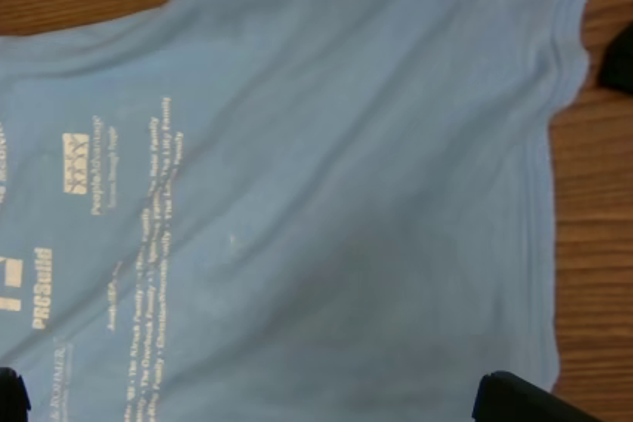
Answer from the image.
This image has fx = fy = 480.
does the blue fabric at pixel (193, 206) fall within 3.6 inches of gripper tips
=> Nope.
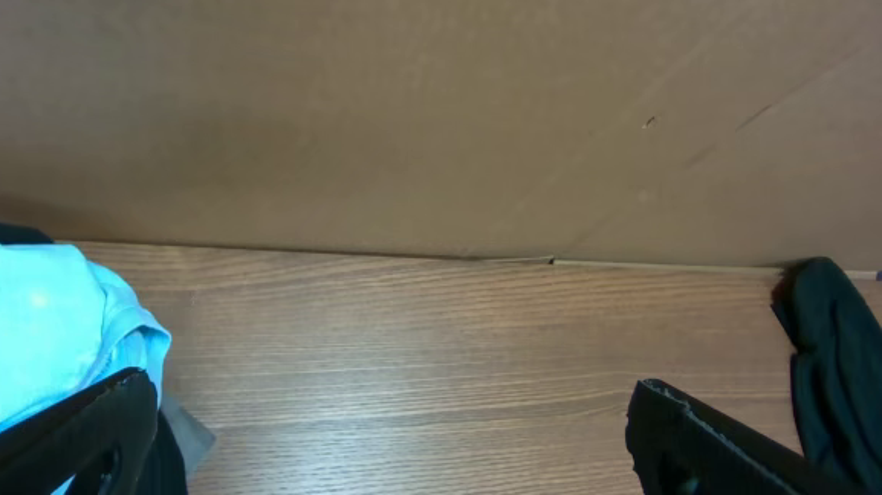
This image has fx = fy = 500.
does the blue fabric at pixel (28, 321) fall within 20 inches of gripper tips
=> Yep.
